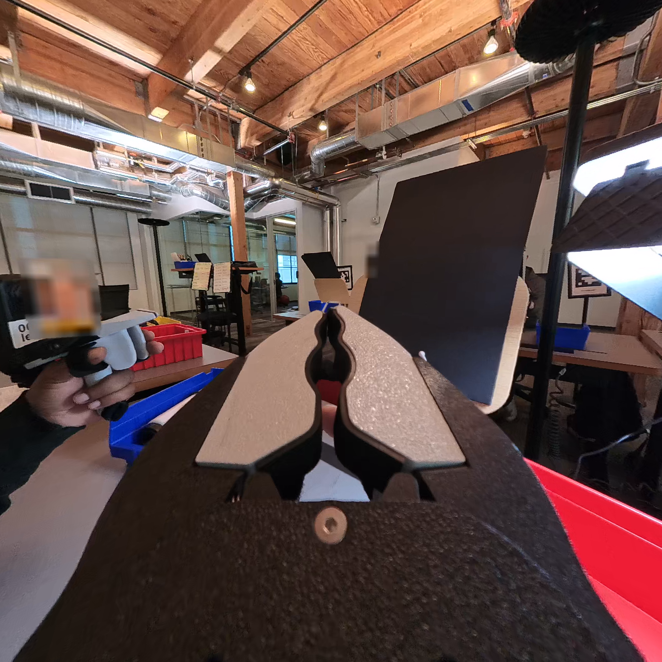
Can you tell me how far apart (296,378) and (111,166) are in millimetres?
6495

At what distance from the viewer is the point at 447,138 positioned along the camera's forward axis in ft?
13.782

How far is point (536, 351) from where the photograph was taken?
1343 mm

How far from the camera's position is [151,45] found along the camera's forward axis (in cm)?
291.6

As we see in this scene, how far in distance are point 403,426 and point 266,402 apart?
0.038m

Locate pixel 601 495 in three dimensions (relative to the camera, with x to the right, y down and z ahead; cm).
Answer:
(31.0, 18.8, 31.8)

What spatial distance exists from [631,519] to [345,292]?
208.3 centimetres

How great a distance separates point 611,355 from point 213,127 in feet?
16.956

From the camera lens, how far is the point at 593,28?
2.925 feet

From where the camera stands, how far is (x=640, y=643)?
26.6 centimetres

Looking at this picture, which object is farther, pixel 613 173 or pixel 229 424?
pixel 613 173

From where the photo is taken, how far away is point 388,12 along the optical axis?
8.439 ft

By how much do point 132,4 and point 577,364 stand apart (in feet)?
14.471

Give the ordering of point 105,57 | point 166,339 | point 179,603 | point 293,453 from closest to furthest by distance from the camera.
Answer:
point 179,603 < point 293,453 < point 166,339 < point 105,57

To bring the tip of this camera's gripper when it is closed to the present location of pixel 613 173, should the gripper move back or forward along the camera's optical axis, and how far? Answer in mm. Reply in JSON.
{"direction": "forward", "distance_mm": 107}

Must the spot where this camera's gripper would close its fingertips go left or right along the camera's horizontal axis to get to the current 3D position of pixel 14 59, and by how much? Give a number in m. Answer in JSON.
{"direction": "left", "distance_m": 2.694}

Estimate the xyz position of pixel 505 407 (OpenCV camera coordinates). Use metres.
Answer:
(1.288, 0.567, 2.053)

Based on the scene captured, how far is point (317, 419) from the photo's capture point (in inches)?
2.91

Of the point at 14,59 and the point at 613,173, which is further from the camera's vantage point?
the point at 14,59

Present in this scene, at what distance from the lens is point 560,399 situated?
7.809 ft

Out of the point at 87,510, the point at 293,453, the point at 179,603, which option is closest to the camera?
the point at 179,603

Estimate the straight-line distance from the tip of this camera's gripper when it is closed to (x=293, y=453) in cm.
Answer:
8.6

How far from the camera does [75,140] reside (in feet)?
14.220

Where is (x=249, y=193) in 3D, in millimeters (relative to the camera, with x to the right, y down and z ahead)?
(-1390, -2348, 4734)

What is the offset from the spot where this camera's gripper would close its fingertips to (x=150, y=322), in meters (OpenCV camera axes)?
(-0.852, -0.031, 1.165)

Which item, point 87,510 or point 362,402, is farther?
point 87,510

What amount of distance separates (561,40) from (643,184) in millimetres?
1283
